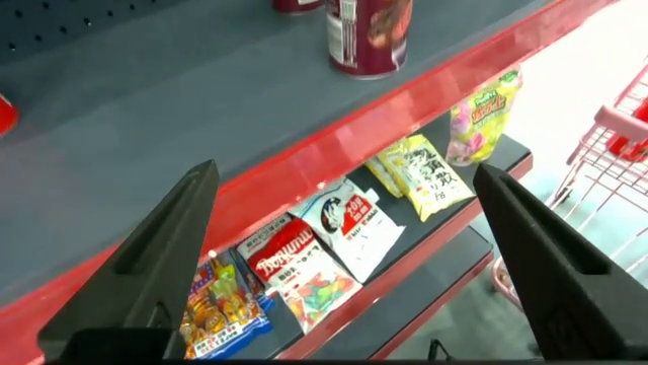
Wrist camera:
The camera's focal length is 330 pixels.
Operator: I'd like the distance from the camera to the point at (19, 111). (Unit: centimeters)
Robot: approx. 28.9 centimeters
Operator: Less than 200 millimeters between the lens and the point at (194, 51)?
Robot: no
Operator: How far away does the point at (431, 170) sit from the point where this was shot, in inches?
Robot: approx. 27.9 inches
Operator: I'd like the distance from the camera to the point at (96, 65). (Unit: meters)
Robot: approx. 0.324 meters
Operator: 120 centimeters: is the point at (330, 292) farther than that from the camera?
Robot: no
